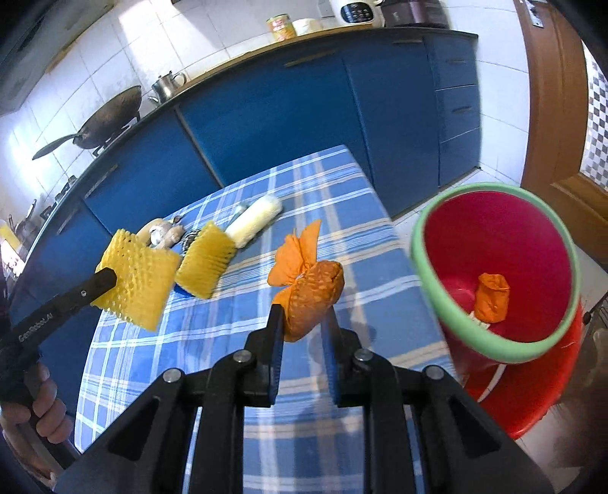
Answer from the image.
Please tell me whether pixel (x=173, y=225) or pixel (x=355, y=153) is farther from the camera.
Answer: pixel (x=355, y=153)
Please tell me whether pixel (x=478, y=321) or pixel (x=189, y=87) is farther from the camera.
Answer: pixel (x=189, y=87)
Please tell me whether pixel (x=268, y=443) or pixel (x=495, y=211) is farther from the camera.
Answer: pixel (x=495, y=211)
Give the depth of pixel (x=358, y=151) relative to the camera. (Unit: centimetres) Number only.
Answer: 69.5
How far do you reckon pixel (x=355, y=153) is from pixel (x=495, y=211) (centimetres)? Number only.
Answer: 52.2
For the log: distance between pixel (x=478, y=321) and pixel (x=189, y=87) (centimetres)? Number only.
Answer: 80.3
Quick check: how far is pixel (x=173, y=225) from pixel (x=268, y=443) (centimetres)? Number only.
Answer: 44.9
